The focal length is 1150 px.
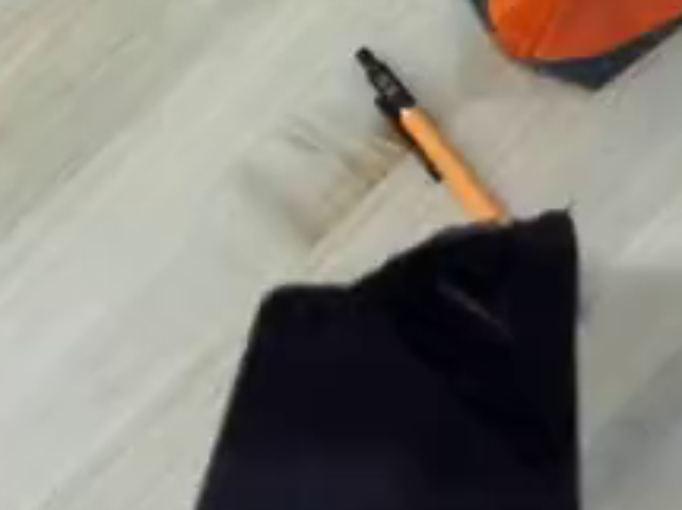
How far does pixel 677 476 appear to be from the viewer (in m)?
0.461

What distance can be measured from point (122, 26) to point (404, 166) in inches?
5.23

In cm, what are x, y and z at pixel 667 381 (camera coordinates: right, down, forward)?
(13.3, 5.3, 46.5)

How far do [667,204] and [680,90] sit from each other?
0.050 metres

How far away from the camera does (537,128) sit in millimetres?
481

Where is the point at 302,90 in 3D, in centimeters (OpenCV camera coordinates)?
(-1.5, -7.0, 49.6)

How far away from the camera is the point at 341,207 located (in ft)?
1.607

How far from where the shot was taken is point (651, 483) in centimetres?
46.2

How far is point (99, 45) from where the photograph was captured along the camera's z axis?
51.0 centimetres

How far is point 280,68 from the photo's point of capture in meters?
0.499

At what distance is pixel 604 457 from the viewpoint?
465 mm

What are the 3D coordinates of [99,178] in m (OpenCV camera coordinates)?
(-0.096, -0.032, 0.505)

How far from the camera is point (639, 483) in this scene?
1.517 feet

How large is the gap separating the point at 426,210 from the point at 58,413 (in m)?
0.165

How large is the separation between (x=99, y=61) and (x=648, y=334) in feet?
0.839

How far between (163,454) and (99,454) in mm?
25

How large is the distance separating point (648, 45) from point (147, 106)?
0.212 meters

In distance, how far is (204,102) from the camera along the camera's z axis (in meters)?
0.502
